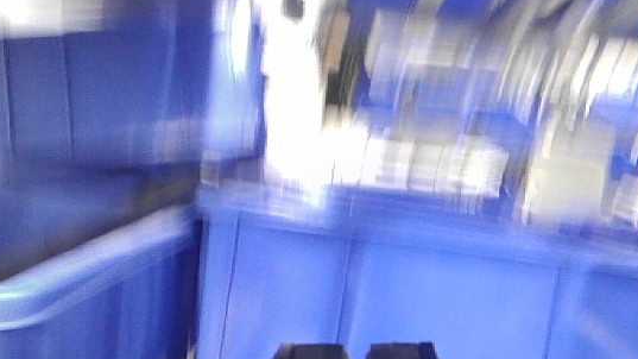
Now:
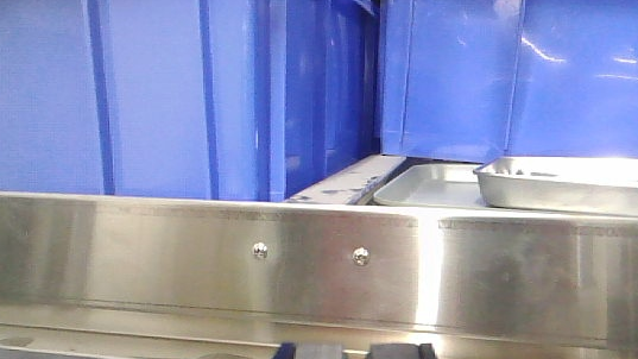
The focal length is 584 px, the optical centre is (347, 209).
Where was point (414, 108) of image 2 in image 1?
[235, 339]
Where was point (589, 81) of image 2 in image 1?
[409, 321]
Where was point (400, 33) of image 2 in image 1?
[224, 262]
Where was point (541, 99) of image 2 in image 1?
[364, 334]
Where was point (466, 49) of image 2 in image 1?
[291, 281]
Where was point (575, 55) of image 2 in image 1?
[396, 295]
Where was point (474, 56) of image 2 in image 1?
[300, 289]
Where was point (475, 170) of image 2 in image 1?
out of view
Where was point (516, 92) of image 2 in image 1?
[340, 326]
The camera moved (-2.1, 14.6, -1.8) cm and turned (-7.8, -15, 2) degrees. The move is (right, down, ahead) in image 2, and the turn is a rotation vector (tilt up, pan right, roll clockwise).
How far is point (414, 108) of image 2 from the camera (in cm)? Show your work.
In image 1: (235, 339)
Lens distortion: small
Corrected for the turn = (235, 339) rotated by (7.8, 15, -2) degrees = (393, 257)
Disparity in y = 257 - 108 = 149 px
Pixels from centre = 257 - 209 = 48 px
Depth = (focal length · move down - pixels from centre · move ahead) / disparity = (584 · 14.6 - 48 · (-1.8)) / 149 = (8526.4 - (-86.4)) / 149 = 8612.8 / 149 = 57.8 cm
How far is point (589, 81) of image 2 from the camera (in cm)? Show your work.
In image 1: (409, 321)
Lens distortion: small
Corrected for the turn = (409, 321) rotated by (7.8, 15, -2) degrees = (572, 239)
Disparity in y = 239 - 81 = 158 px
Pixels from centre = 239 - 209 = 30 px
Depth = (focal length · move down - pixels from centre · move ahead) / disparity = (584 · 14.6 - 30 · (-1.8)) / 158 = (8526.4 - (-54)) / 158 = 8580.4 / 158 = 54.3 cm
